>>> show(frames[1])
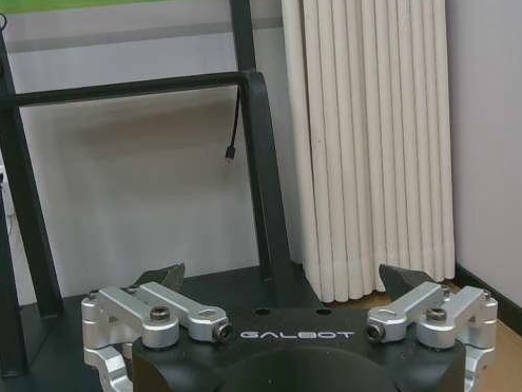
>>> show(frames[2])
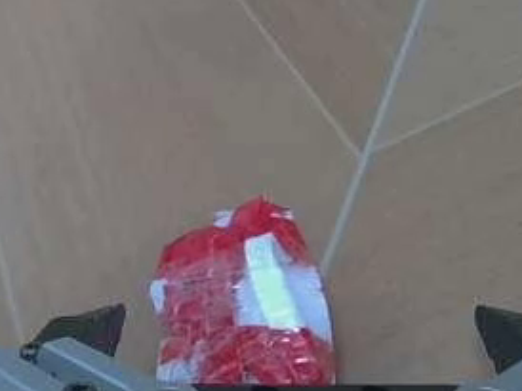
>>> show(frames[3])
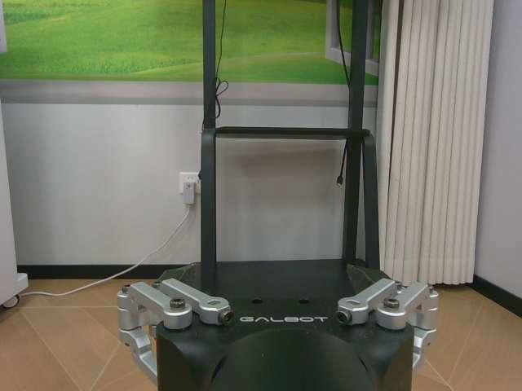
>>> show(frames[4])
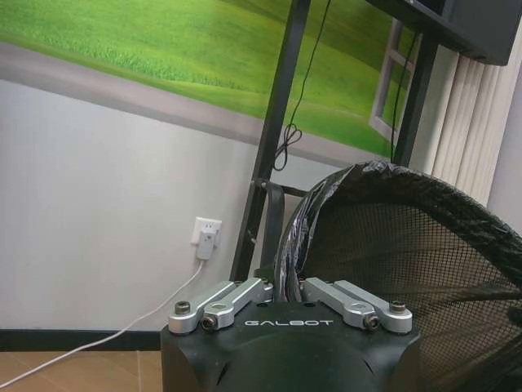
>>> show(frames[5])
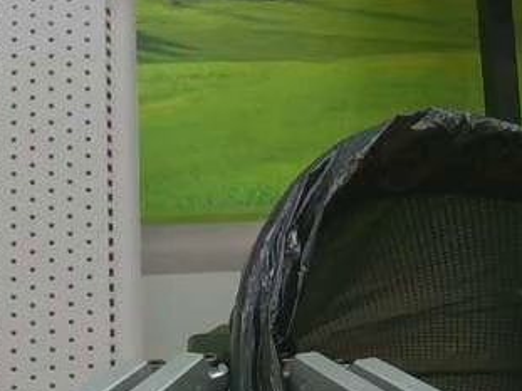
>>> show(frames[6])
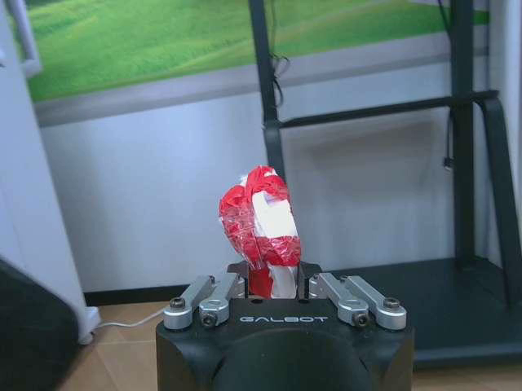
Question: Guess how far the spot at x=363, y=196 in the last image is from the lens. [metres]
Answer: About 1.044m

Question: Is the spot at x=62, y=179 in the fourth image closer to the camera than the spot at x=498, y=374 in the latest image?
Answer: Nope

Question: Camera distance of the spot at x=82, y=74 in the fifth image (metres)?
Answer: About 0.612m

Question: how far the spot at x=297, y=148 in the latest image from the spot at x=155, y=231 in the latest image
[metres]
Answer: About 0.581m

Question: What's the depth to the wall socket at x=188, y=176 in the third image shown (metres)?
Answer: About 1.244m

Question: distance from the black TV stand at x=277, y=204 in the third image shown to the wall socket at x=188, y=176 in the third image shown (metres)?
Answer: About 0.367m

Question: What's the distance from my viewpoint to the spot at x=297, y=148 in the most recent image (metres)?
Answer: About 1.032m

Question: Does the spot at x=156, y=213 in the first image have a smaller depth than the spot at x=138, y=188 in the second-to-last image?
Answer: Nope

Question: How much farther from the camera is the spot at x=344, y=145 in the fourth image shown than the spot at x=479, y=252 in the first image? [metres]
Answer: 0.173m

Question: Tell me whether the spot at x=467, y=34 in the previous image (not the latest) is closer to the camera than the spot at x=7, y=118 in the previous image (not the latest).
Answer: Nope

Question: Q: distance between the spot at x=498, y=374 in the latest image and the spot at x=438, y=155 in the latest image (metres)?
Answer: About 0.604m

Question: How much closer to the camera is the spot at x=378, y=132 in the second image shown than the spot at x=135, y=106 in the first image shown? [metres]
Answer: 0.712m

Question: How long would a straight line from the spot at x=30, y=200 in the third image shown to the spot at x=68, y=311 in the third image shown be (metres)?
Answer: About 0.498m

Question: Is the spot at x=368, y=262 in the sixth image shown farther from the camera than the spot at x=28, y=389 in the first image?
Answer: Yep

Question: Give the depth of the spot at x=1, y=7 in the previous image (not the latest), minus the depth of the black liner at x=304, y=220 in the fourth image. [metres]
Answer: 0.381m

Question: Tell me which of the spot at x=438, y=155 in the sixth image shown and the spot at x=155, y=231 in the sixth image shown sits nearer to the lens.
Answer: The spot at x=438, y=155 in the sixth image shown

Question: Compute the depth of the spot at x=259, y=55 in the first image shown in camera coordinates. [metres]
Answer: About 1.014m

